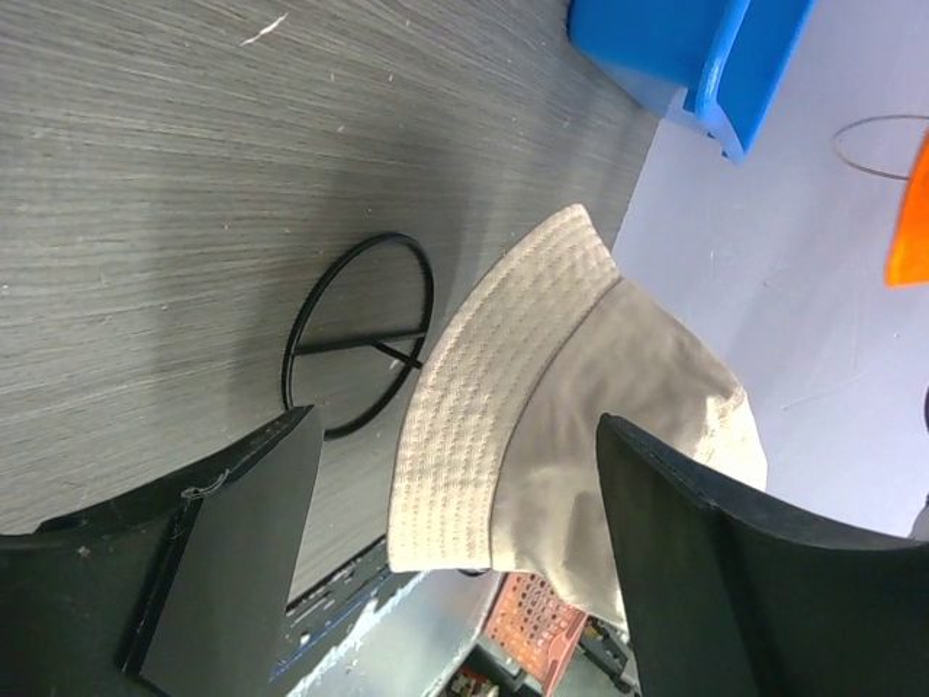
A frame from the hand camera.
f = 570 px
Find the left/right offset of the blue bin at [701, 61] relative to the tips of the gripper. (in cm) From here, 15.5 cm right.
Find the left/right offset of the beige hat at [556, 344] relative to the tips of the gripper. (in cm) From here, 4.4 cm right.
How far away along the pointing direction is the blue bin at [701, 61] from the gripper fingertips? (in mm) About 297 mm, forward only.
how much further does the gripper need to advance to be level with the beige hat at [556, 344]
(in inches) Close to 3.4 in.
